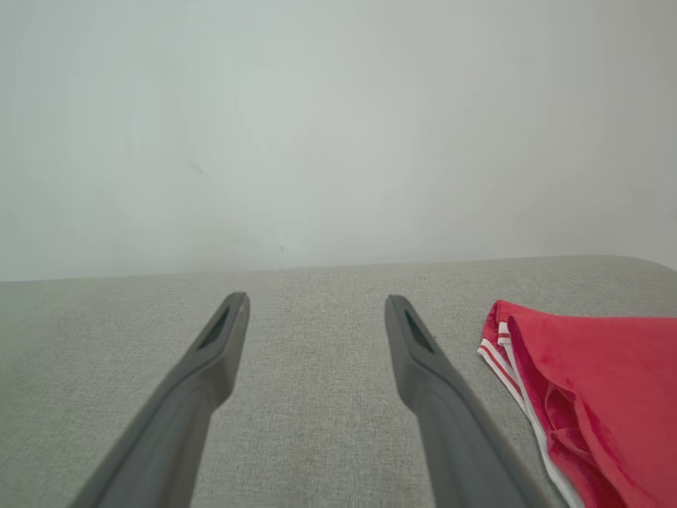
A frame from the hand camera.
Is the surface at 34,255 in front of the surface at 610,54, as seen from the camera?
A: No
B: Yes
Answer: A
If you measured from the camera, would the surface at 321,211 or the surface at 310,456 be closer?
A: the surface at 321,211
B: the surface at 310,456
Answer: B
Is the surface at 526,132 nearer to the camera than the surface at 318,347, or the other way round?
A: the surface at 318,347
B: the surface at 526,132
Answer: A
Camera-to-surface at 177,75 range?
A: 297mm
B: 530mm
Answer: B
